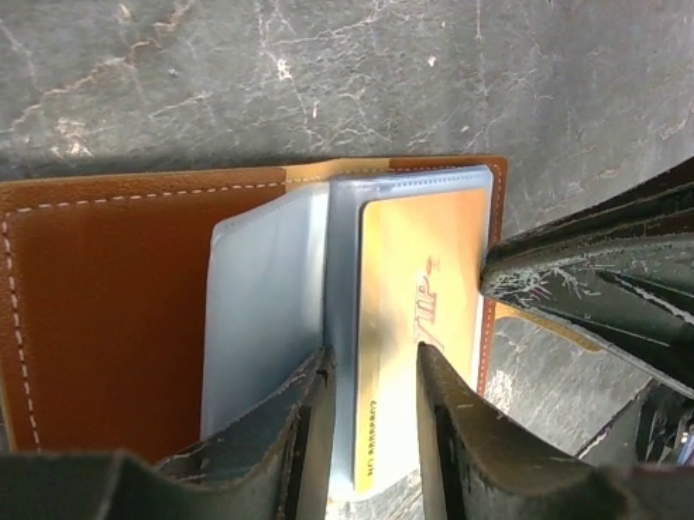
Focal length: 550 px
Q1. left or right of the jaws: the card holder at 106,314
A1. Easy: left.

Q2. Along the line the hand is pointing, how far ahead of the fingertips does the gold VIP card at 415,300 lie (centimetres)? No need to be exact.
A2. Roughly 2 centimetres ahead of the tips.

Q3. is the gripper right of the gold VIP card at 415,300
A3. No.

